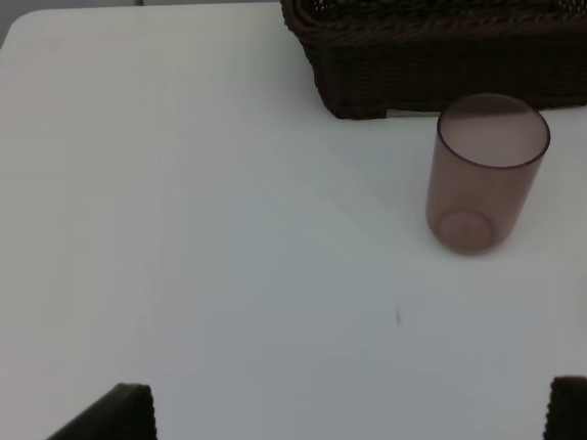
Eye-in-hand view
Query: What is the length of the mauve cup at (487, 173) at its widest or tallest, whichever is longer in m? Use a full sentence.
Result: Measured along its longest side, the mauve cup at (487, 173) is about 0.112 m.
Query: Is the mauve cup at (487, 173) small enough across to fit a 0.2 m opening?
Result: Yes.
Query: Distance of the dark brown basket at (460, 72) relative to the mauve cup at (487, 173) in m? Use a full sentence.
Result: The actual distance between the mauve cup at (487, 173) and the dark brown basket at (460, 72) is close to 0.151 m.
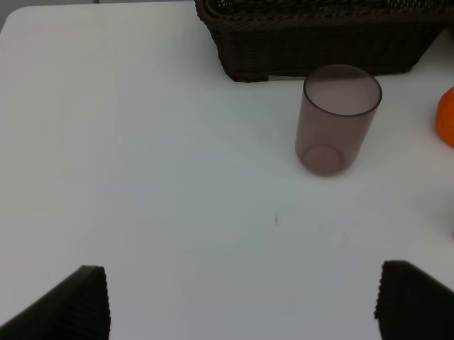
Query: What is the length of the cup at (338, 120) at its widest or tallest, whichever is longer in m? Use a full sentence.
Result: Measured along its longest side, the cup at (338, 120) is about 0.111 m.
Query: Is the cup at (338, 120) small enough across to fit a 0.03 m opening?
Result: No.
